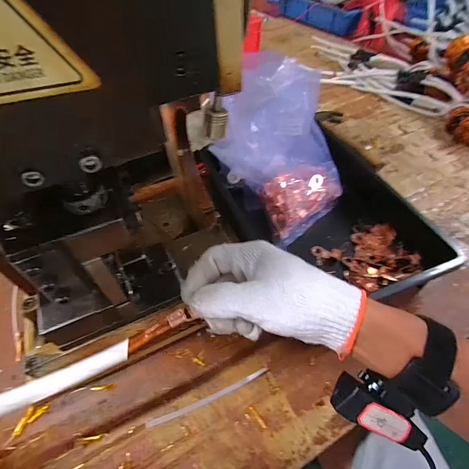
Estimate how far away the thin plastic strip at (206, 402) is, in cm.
33.2
